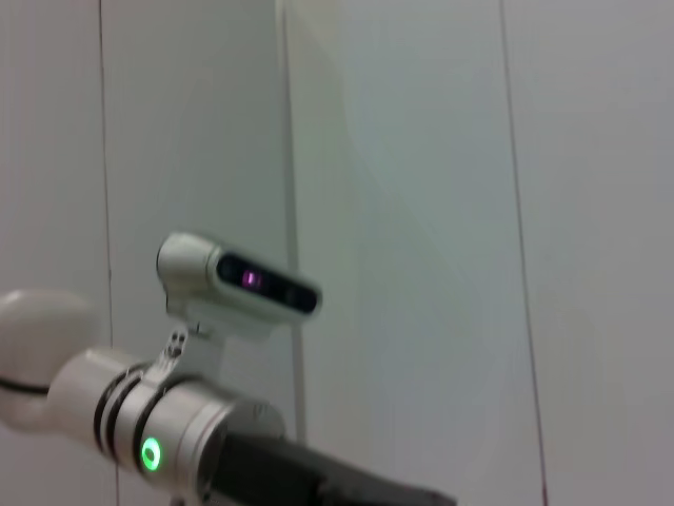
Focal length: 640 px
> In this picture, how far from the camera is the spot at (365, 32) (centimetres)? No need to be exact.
86 cm
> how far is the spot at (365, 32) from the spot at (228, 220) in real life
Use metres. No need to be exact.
0.58 m
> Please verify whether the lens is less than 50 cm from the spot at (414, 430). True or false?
False
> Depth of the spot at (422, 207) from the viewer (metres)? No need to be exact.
0.75 m
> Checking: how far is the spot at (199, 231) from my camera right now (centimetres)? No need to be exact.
131 cm
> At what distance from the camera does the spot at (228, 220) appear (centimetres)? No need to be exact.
132 cm
